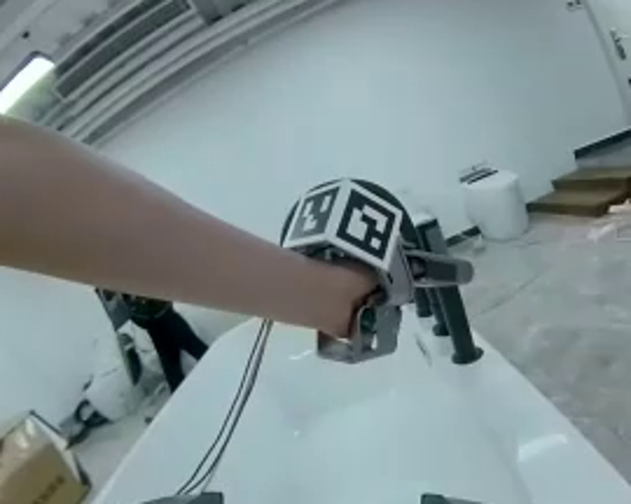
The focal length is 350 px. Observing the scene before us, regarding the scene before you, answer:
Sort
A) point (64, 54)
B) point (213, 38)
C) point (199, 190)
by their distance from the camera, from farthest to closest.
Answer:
point (199, 190) → point (213, 38) → point (64, 54)

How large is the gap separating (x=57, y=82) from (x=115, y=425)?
314.6 centimetres

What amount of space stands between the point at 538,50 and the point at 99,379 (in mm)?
5513

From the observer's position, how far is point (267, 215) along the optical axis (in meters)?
3.338

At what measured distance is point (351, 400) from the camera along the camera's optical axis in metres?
1.213

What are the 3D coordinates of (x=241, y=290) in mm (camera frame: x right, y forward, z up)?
(-55, 260, -28)

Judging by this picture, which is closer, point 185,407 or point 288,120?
point 185,407

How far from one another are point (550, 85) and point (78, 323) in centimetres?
555.0

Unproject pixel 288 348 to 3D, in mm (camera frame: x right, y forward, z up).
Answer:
(-97, 1235, -347)

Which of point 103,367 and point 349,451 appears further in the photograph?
point 103,367

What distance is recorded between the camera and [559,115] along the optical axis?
10.267 ft

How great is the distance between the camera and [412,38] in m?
3.095

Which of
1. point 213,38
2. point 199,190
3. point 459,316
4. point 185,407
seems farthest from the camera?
point 199,190

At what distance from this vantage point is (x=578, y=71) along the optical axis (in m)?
3.057

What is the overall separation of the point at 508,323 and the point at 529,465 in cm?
149.6

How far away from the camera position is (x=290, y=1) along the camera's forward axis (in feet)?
9.026

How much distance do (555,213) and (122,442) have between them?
4.267 meters

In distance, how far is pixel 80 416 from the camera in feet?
10.143

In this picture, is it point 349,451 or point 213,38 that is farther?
point 213,38

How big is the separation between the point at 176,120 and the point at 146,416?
9.242ft

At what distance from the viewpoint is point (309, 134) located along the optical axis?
10.617ft

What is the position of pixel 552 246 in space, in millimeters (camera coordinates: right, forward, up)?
(1593, 2163, 93)

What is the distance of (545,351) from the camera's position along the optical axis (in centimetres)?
121.1
